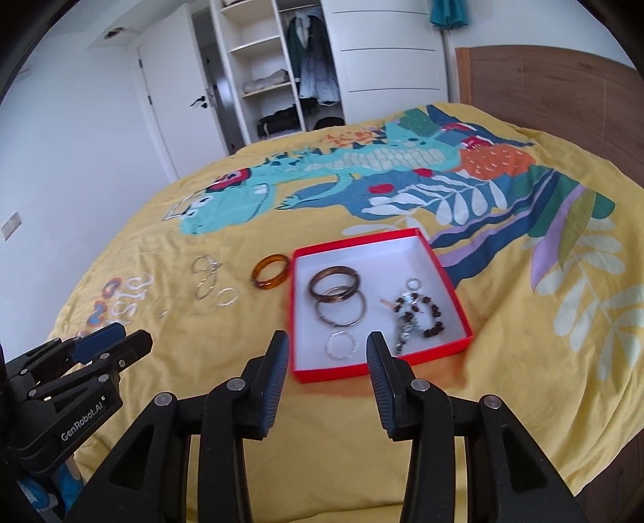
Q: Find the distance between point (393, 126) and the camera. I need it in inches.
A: Roughly 37.3 in from the viewpoint.
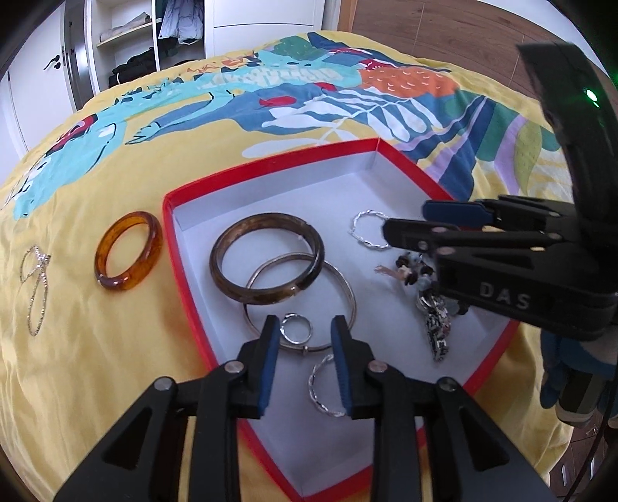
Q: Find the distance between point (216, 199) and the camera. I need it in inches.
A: Roughly 6.7 in from the viewpoint.
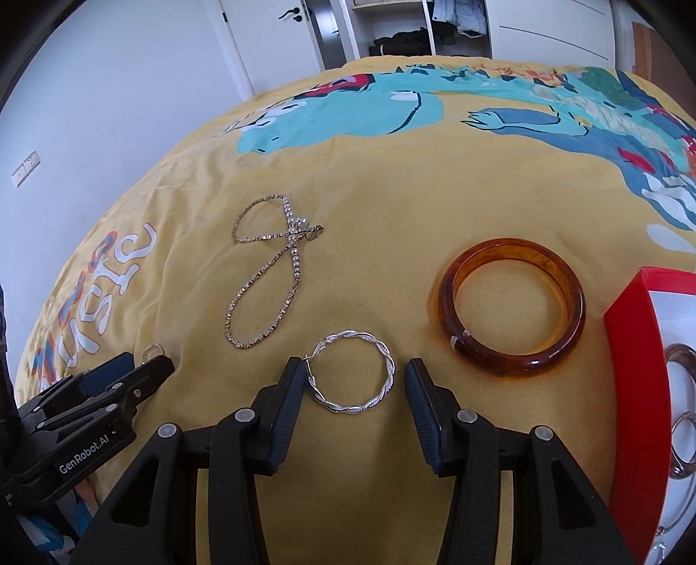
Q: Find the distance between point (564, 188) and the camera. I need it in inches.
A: Roughly 5.6 in from the viewpoint.
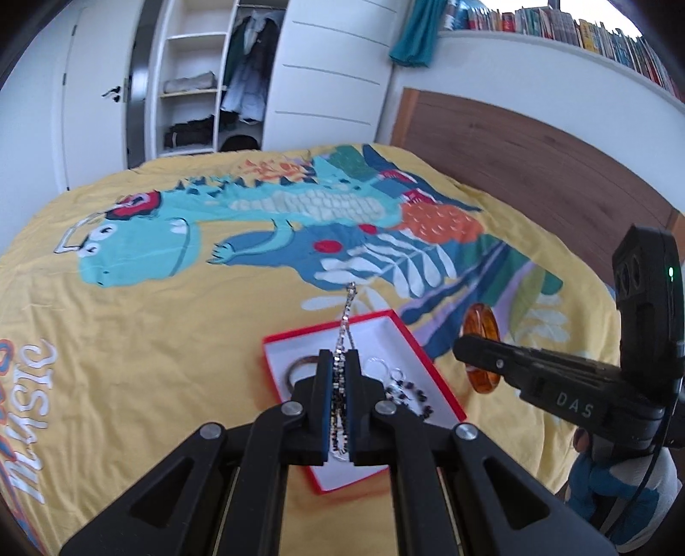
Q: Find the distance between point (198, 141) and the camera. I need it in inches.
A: Roughly 48.9 in from the viewpoint.
